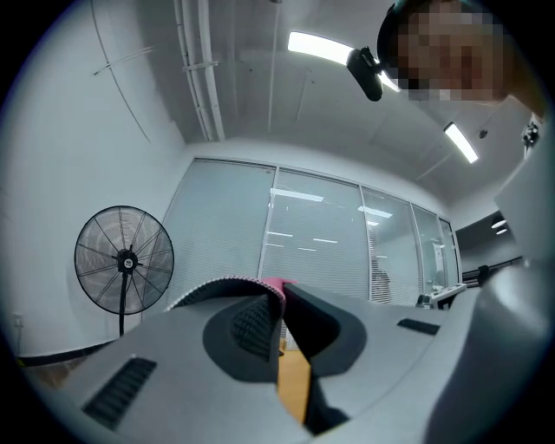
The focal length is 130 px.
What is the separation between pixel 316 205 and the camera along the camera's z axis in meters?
1.333

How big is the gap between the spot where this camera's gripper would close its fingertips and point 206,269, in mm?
1118

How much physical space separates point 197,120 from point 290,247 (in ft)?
7.525

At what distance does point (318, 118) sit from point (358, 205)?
5.199 feet

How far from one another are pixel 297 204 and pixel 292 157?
69.0cm

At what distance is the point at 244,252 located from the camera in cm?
108.1

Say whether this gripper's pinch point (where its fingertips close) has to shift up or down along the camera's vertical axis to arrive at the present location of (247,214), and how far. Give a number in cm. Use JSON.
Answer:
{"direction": "up", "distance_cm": 12.6}

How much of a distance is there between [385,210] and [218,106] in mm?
2401

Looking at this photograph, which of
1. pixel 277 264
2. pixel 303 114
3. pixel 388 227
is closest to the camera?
pixel 277 264

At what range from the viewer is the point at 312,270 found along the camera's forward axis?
42.74 inches

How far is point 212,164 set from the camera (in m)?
1.390

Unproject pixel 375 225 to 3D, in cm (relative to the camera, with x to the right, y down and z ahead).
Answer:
(115.4, 4.3, 133.9)

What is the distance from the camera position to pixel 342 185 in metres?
1.497

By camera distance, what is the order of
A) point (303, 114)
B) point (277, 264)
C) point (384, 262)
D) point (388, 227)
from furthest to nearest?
1. point (303, 114)
2. point (388, 227)
3. point (384, 262)
4. point (277, 264)

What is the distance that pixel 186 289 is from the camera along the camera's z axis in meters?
0.896

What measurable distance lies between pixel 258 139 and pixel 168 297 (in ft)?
6.799

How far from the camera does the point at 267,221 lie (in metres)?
1.203

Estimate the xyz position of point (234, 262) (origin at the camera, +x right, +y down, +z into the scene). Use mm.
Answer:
(-364, 336, 1041)

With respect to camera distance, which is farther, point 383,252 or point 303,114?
point 303,114

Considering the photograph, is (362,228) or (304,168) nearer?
(362,228)

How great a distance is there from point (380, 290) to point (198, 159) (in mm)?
2547

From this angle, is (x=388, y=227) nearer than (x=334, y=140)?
Yes

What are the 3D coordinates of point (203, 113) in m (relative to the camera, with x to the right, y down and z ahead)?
(-0.860, -1.259, 1.125)

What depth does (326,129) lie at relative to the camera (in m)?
1.926

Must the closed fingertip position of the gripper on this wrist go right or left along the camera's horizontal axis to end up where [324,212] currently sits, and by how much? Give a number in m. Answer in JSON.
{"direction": "right", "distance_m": 0.475}

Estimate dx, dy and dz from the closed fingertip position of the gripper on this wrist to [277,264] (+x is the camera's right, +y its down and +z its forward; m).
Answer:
(-0.010, 0.300, 0.964)

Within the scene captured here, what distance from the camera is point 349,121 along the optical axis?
172.3 centimetres
